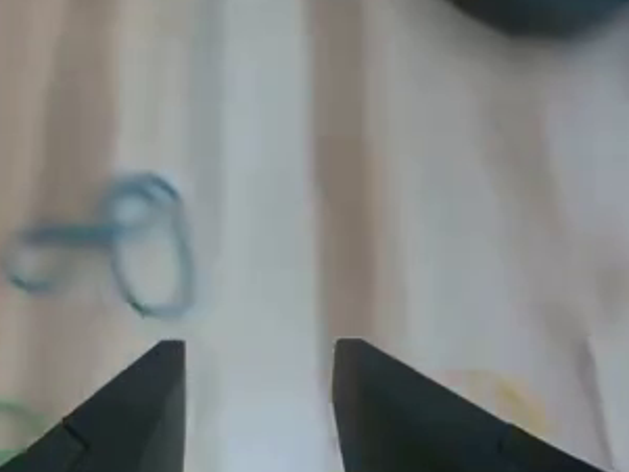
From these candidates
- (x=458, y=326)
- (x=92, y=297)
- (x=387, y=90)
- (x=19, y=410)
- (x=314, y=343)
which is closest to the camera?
(x=19, y=410)

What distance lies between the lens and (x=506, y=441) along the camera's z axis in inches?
2.97

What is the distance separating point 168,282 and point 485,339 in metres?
0.147

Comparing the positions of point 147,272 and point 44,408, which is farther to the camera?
point 147,272

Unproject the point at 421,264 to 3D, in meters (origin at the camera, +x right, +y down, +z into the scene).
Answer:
(0.048, 0.013, 0.332)

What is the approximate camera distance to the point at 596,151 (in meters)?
0.390

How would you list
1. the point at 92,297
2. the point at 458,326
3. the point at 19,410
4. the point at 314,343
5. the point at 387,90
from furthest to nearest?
1. the point at 387,90
2. the point at 458,326
3. the point at 314,343
4. the point at 92,297
5. the point at 19,410

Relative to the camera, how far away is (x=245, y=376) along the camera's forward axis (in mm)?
286

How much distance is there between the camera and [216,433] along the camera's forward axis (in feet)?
0.897

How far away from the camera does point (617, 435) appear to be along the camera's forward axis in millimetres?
325

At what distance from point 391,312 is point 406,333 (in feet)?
0.037

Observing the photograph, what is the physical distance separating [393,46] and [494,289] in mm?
141

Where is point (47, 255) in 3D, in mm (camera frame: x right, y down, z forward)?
(-116, 9, 280)

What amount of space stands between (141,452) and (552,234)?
1.061ft

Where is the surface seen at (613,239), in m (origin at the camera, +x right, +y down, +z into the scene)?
(0.147, 0.002, 0.369)

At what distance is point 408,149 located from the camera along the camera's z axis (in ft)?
1.169

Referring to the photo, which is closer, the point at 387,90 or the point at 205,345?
the point at 205,345

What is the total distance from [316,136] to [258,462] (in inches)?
6.28

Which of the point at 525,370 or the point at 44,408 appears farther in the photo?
the point at 525,370

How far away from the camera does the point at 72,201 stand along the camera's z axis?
294 mm

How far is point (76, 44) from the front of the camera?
326mm

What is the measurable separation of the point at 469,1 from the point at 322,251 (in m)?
0.176

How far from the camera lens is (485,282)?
0.338 meters
